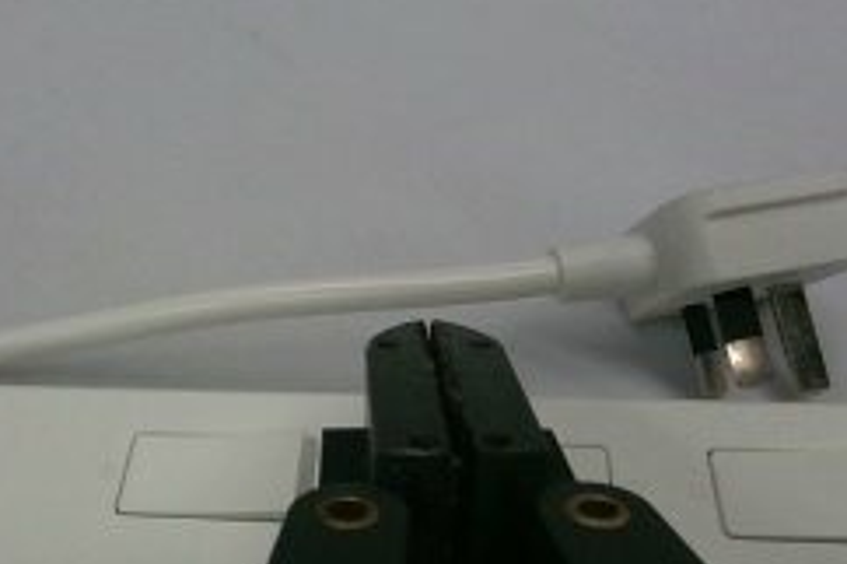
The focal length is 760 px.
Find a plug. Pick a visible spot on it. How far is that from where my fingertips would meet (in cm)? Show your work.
Where the fingertips would meet: at (422, 383), depth ≈ 11.2 cm
Plug: at (733, 246), depth ≈ 12.5 cm
Ahead = object depth - fingertip depth = 12.5 - 11.2 = 1.3 cm
Right of the fingertips ≈ 5.2 cm
Down from the fingertips ≈ -2.2 cm
Total distance = √(ahead² + right² + down²) = √(1.3² + 5.2² + (-2.2)²) = 5.8 cm
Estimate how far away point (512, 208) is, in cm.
17.6
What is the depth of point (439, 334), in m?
0.101
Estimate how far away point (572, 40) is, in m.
0.212
